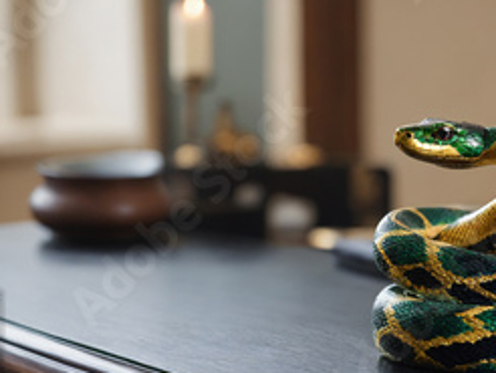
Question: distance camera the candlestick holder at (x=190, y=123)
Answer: Its depth is about 3.00m.

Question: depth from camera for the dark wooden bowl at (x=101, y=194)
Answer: Roughly 2.01m.

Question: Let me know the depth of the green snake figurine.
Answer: That's 1.36m.

